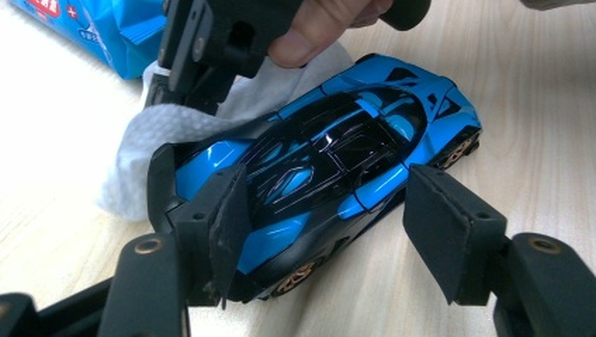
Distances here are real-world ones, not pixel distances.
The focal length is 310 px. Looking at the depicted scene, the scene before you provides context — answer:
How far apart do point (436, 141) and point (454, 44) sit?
0.108m

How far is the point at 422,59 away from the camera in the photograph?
188 mm

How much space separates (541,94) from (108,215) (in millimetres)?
233

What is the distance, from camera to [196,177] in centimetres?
11.4

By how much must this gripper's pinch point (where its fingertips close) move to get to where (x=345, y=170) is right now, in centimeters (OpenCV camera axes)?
(0.7, -0.7, -0.1)

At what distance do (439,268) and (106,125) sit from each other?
0.175 metres

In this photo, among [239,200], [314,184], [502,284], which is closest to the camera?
[502,284]

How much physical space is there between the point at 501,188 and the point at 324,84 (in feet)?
0.309

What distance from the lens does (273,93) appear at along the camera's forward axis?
0.435 ft

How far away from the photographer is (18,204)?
142 millimetres

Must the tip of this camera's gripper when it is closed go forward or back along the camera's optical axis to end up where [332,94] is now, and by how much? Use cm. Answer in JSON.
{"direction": "forward", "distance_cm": 2.2}

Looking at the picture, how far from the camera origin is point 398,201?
126mm

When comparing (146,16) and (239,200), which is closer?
(239,200)

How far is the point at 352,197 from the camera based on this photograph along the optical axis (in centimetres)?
11.0

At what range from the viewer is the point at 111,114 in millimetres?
171

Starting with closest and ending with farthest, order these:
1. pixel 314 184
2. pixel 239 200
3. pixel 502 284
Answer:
1. pixel 502 284
2. pixel 239 200
3. pixel 314 184

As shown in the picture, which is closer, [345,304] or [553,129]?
[345,304]

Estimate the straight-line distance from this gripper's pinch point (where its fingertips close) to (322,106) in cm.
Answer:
3.7

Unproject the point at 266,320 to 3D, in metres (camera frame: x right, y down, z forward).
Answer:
(-0.012, 0.056, 0.113)

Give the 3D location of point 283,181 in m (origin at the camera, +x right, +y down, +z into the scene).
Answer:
(-0.005, 0.005, 0.108)

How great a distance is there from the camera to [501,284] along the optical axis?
0.207 feet

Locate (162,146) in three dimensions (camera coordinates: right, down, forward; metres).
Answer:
(-0.051, -0.008, 0.113)

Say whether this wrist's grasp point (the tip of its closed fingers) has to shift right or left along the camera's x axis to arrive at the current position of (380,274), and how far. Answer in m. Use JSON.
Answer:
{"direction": "right", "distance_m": 0.023}

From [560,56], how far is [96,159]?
27.3cm

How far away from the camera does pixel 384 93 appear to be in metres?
0.137

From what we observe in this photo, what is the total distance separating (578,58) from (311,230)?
20.5 cm

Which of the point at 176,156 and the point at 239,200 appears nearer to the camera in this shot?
the point at 239,200
